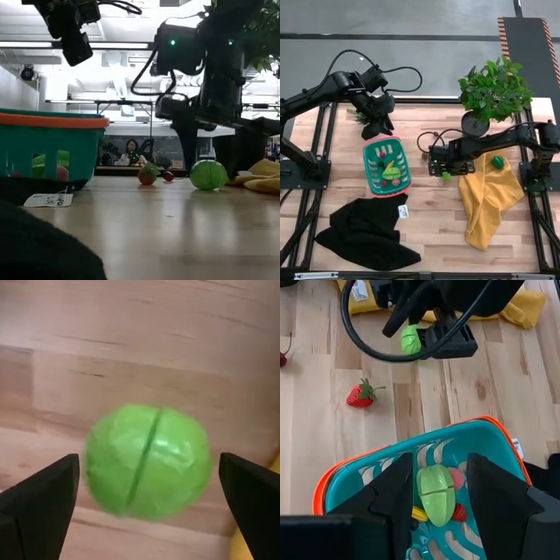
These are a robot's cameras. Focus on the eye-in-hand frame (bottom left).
Q1. by how far is the round green toy located at 146,463 above or below the gripper axis in the wrist cam image
In centimetres, please. No need to be exact.
A1. Jog 1 cm up.

Q2. What's the depth of the round green toy located at 146,463 in this frame in centimetres? No need to be exact.
A2. It's about 9 cm away.

